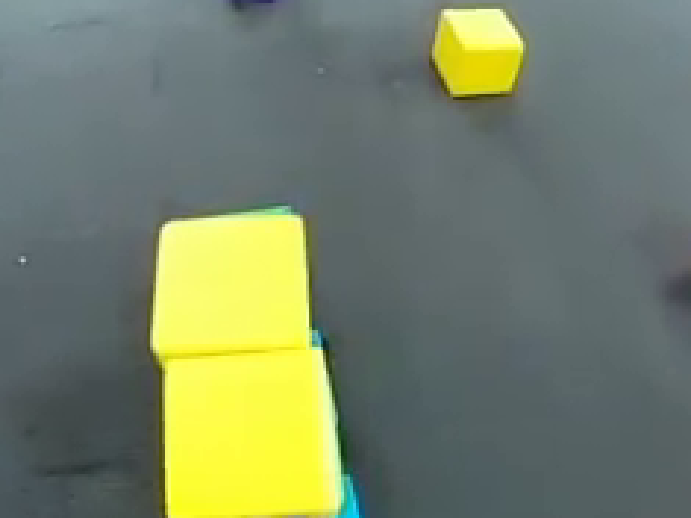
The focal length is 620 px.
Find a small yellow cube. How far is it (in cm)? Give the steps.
Position in the image: (227, 272)
Edges: (153, 293), (308, 280)
Span in the image = sqrt((308 - 153)^2 + (293 - 280)^2) = 156 px
Actual span: about 3.1 cm
Depth = focal length * actual span / span in the image = 620 * 3.1 / 156 = 12.3 cm
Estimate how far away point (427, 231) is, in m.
0.236
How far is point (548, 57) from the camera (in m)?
0.288
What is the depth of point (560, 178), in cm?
24.9
